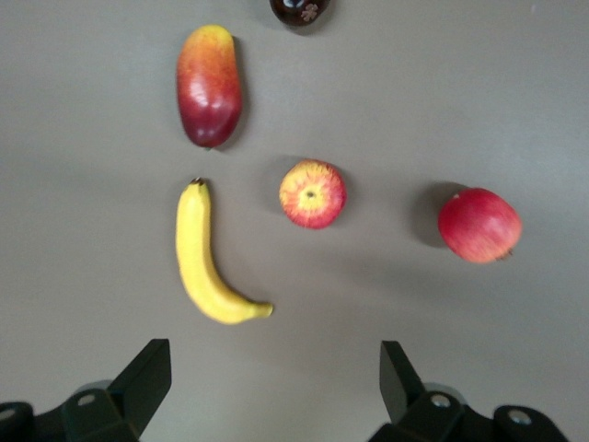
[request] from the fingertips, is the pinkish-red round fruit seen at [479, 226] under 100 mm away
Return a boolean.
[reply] False
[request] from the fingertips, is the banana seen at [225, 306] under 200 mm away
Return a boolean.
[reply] False
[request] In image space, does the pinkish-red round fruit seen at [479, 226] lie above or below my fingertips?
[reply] Above
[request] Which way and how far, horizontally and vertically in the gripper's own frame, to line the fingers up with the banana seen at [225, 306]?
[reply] 78 mm left, 62 mm down
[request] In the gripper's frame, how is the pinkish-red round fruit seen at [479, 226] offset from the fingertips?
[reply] 189 mm right, 45 mm up, 189 mm forward
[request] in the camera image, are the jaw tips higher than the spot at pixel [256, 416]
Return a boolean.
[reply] True
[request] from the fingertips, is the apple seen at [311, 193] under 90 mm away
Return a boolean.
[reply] False
